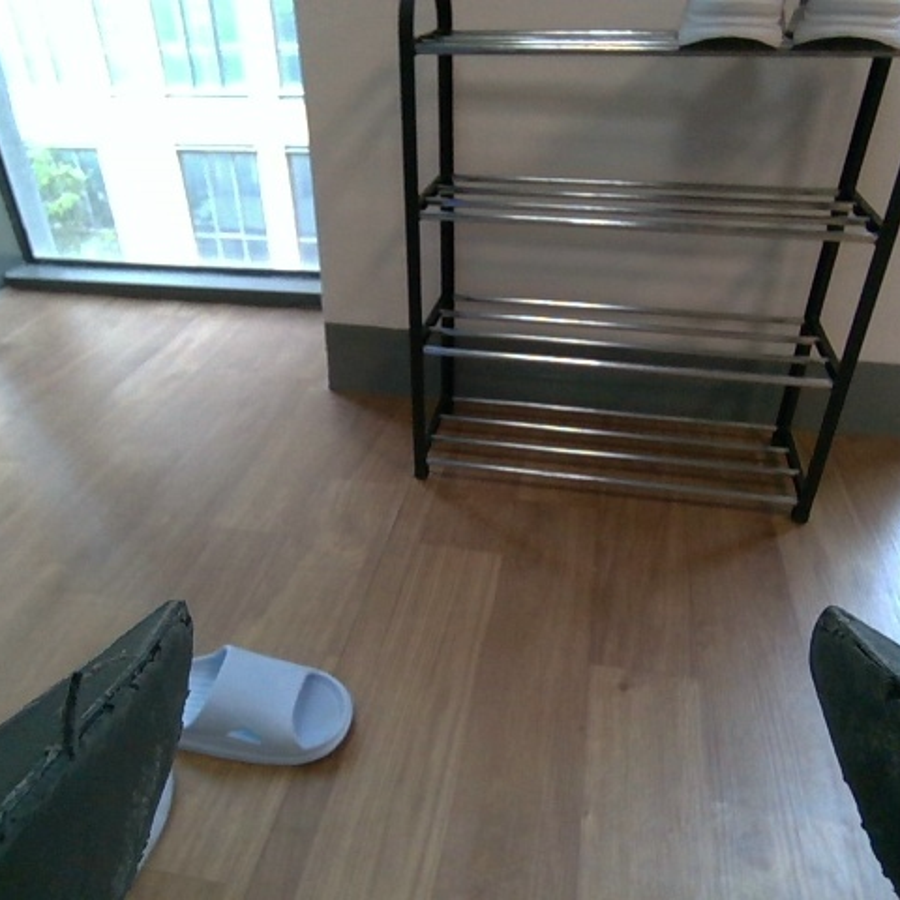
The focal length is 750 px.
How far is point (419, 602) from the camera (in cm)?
83.4
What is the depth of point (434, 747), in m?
0.683
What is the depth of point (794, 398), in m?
1.078
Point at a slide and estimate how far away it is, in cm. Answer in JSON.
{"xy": [263, 705], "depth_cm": 66.6}
